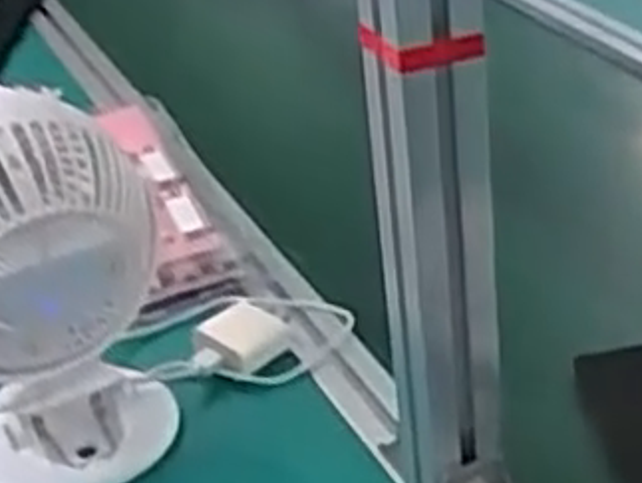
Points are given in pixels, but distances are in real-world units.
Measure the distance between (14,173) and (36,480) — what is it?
0.17m

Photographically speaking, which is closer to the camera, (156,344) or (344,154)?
(156,344)

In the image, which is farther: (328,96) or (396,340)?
(328,96)

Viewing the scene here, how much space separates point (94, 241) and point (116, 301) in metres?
0.07

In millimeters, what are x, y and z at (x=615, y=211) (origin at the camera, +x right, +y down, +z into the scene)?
(253, -26, 1130)

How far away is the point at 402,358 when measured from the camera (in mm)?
699

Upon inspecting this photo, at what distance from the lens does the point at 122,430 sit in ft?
2.47

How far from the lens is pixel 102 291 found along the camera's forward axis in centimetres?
71.9

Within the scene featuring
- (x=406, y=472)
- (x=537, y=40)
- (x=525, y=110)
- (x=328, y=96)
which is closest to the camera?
(x=406, y=472)

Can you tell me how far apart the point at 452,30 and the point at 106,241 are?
0.24 meters

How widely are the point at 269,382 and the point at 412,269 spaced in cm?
17.8

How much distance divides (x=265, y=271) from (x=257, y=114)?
825 millimetres

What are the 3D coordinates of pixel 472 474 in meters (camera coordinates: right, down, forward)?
(0.074, 0.115, 0.654)

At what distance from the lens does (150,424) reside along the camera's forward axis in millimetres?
756

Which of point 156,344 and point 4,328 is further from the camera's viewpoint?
point 156,344

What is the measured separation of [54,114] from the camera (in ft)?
2.30

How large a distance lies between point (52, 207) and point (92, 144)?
0.05 m

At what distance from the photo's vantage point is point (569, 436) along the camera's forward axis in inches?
28.93

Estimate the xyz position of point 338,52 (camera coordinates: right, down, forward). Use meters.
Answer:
(0.021, -0.213, 1.516)

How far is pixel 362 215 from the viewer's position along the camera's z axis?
1627 millimetres

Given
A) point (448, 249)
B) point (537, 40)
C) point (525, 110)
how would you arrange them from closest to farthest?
1. point (448, 249)
2. point (525, 110)
3. point (537, 40)

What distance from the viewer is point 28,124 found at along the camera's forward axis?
2.263 feet

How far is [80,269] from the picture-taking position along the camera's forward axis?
68.5 centimetres
